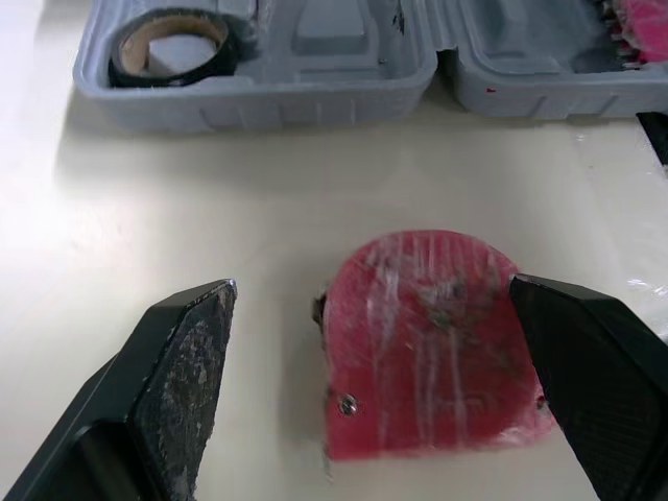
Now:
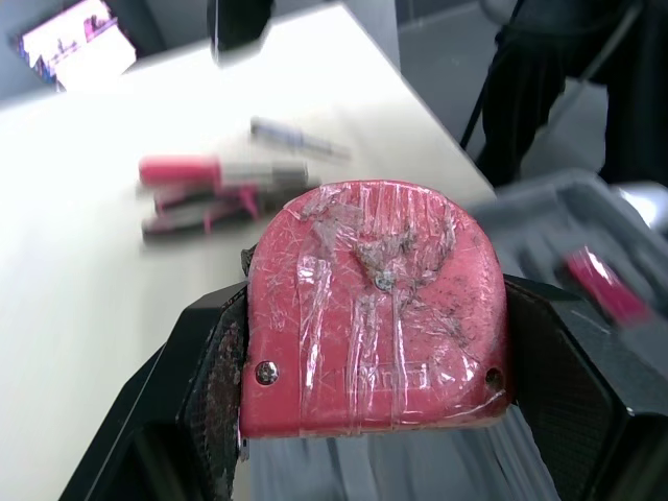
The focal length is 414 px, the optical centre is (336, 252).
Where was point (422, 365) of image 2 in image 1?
moved
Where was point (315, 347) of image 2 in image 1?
moved
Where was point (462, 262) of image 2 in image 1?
moved
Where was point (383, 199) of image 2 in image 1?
moved
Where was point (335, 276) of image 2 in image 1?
moved
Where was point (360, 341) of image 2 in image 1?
moved
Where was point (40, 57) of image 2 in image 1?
out of view
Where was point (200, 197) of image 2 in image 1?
out of view
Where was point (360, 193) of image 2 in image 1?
moved
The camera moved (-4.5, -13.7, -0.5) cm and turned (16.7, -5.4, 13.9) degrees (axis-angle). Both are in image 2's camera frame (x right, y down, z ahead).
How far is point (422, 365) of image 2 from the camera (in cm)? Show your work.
In image 1: it moved, so can't triangulate
Estimated depth ≈ 8.0 cm
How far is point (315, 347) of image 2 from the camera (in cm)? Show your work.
In image 1: it moved, so can't triangulate
Estimated depth ≈ 8.1 cm
